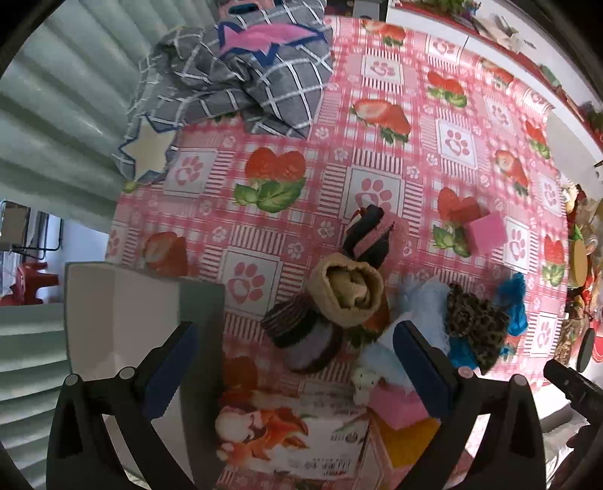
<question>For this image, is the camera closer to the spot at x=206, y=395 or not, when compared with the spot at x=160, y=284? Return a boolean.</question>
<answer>false</answer>
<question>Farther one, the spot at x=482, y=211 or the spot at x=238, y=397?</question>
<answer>It's the spot at x=482, y=211.</answer>
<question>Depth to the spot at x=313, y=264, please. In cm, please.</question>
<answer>About 25.1cm from the camera.</answer>
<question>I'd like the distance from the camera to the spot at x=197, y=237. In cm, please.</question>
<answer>Approximately 26.8cm.</answer>
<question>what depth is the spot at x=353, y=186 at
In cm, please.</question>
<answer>About 25.4cm.</answer>
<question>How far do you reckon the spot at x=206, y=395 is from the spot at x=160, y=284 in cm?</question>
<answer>Best guess: 12.9cm.</answer>
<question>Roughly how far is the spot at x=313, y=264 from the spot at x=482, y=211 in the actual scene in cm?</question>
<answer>I get 24.5cm.</answer>
